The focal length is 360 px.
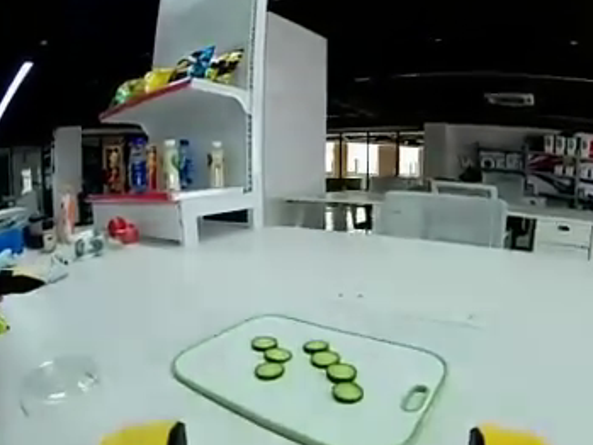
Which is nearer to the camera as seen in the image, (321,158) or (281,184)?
(281,184)

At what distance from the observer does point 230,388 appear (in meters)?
0.338

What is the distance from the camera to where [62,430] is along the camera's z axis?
0.248 metres

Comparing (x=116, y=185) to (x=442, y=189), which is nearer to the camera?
(x=116, y=185)

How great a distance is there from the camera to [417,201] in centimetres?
119.9

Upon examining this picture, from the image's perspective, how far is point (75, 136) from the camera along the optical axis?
609.4cm

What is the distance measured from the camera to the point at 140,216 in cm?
121.1

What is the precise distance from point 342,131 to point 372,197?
2861 millimetres

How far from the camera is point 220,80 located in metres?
1.274

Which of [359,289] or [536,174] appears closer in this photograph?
[359,289]

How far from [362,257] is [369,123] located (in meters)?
5.060

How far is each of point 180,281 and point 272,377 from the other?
442 mm

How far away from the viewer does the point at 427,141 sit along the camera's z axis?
18.077 feet

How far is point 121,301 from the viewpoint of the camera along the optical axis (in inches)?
24.13

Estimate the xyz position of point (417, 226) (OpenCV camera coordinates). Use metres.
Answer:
(0.418, 0.011, 1.196)

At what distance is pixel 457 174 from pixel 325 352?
5.835 metres

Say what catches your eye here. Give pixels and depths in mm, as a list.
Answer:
- slices (323, 359): 386 mm
- petri dish (60, 384): 326 mm

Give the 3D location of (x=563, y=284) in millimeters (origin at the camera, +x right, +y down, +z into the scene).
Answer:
(580, 123, 616)
